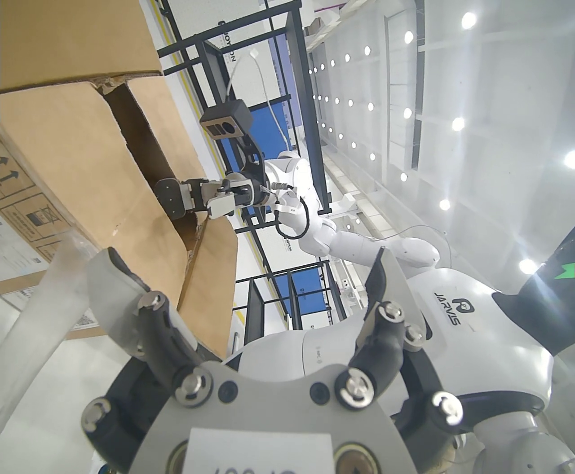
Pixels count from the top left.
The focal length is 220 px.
Ranking the point at (342, 110) and the point at (84, 80) by depth, the farther comes out as the point at (342, 110).
Straight-line distance, the point at (423, 302) to the point at (65, 180): 0.535 m.
Along the camera's viewing axis, the point at (65, 180) is 0.147 m out.
Between the point at (448, 134) and the point at (204, 372), the greater distance from the camera belongs to the point at (448, 134).
The straight-line distance between the point at (204, 372) and the point at (84, 80) is 0.274 m.
Out of the point at (77, 407) and the point at (423, 302), closest to the camera is the point at (77, 407).
